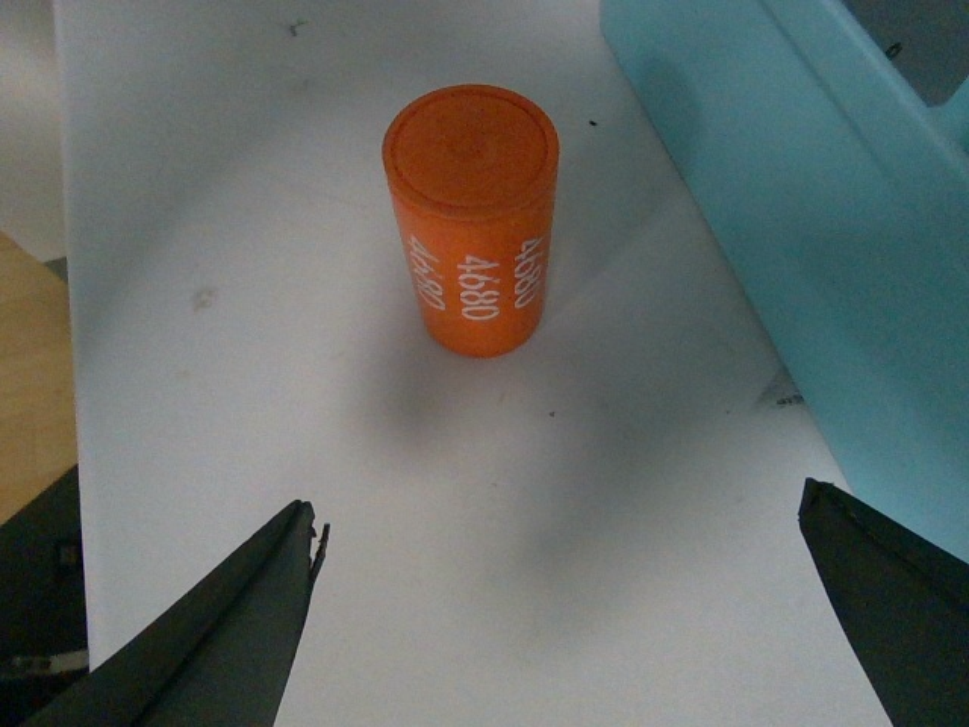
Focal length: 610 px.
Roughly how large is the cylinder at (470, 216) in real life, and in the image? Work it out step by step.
Real size ~ 8.8 cm
Endpoints: (470, 85), (470, 356)
Apparent size = 356 - 85 = 271 px
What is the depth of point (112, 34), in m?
0.294
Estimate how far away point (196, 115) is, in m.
0.269
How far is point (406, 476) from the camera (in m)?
0.200
